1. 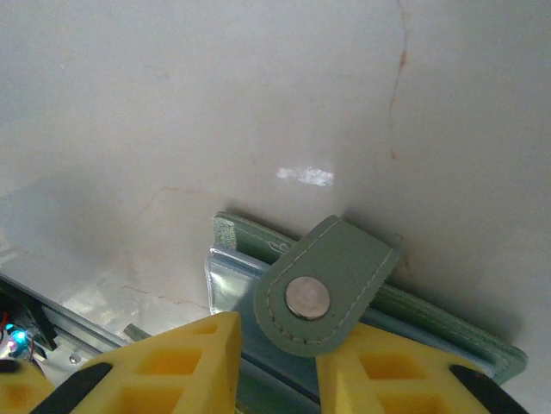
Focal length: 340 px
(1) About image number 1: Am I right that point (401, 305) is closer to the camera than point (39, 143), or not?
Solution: Yes.
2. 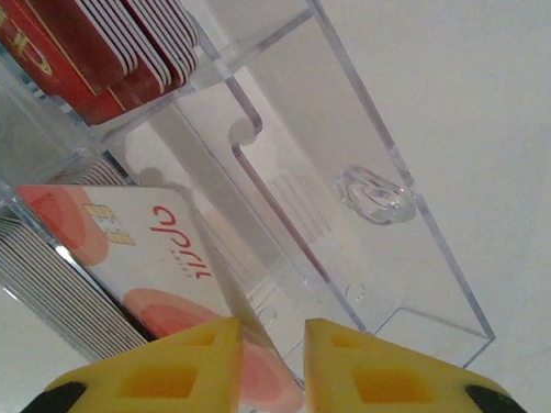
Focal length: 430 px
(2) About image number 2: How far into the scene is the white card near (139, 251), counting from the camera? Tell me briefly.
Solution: Estimated at 8.9 centimetres.
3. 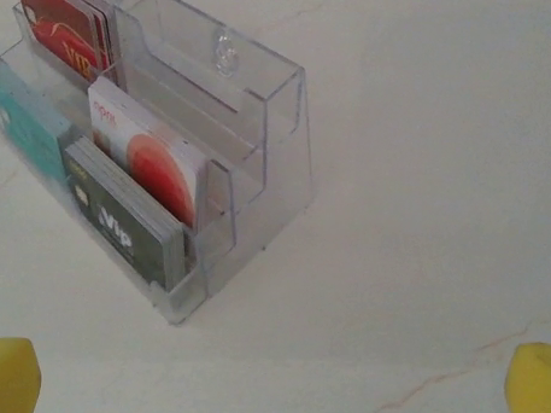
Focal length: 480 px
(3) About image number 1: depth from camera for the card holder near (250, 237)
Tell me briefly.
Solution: It's 11.4 centimetres away.
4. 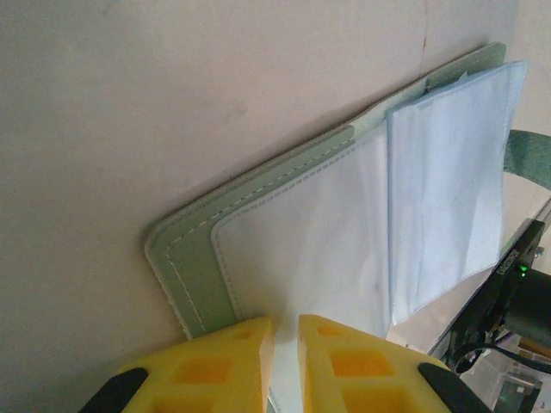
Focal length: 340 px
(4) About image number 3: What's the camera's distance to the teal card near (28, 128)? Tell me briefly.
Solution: Estimated at 26.8 centimetres.
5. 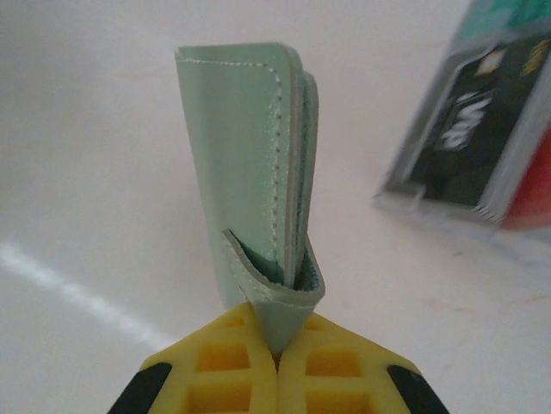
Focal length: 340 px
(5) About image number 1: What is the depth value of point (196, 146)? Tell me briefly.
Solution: Approximately 12.0 centimetres.
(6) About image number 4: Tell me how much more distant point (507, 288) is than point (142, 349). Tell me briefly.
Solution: Point (507, 288) is farther by 22.9 centimetres.
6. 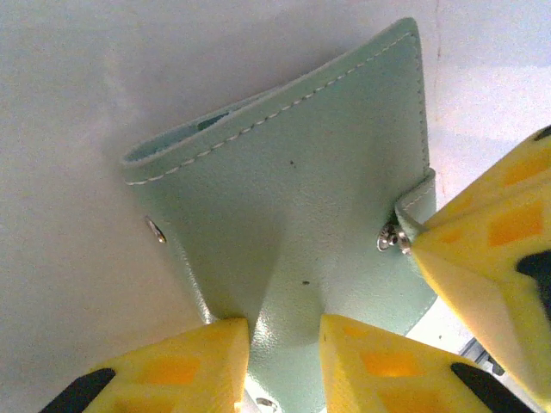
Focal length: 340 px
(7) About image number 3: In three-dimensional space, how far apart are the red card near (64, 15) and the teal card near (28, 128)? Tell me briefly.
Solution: Around 6.9 centimetres.
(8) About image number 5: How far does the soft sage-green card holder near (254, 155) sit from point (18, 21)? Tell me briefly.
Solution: 16.1 centimetres
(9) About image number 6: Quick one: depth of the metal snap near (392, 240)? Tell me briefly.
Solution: Maybe 9.9 centimetres.
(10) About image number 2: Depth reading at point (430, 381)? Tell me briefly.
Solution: Somewhere near 6.7 centimetres.
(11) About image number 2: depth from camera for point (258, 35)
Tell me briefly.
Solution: Its depth is about 17.3 centimetres.
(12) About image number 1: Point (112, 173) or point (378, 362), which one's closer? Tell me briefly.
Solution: Point (378, 362) is the nearer one.
